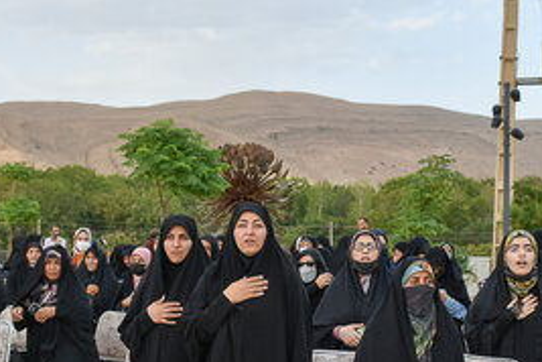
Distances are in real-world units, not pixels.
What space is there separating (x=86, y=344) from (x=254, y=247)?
10.3 feet

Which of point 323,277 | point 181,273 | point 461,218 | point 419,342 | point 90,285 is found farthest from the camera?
point 461,218

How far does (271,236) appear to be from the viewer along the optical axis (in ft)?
15.7

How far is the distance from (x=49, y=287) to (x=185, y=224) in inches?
112

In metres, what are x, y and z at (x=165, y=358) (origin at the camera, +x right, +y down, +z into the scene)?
(-0.57, 0.95, 5.20)

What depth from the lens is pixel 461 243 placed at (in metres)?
26.4

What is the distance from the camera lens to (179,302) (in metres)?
5.31

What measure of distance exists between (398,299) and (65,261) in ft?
13.6

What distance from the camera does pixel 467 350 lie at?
227 inches

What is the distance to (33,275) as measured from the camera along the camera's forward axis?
7982 mm

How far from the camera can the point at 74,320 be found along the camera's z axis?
747 cm

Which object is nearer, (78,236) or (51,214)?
(78,236)

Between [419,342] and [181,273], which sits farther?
[181,273]

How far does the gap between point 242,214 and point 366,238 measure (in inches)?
96.6

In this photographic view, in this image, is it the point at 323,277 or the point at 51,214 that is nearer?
the point at 323,277

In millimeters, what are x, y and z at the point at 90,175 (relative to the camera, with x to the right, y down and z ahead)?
(-11249, -260, 61671)

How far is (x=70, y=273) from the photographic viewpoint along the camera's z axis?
25.5 ft

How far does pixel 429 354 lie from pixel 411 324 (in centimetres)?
16

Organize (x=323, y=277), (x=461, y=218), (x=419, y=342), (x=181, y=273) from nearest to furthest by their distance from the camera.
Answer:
1. (x=419, y=342)
2. (x=181, y=273)
3. (x=323, y=277)
4. (x=461, y=218)

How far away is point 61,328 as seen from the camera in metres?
7.47

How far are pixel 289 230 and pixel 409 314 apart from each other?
26.2 metres

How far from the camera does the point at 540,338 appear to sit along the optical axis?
5.19 m

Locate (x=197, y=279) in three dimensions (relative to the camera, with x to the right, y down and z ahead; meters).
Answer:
(-0.40, 0.55, 5.39)
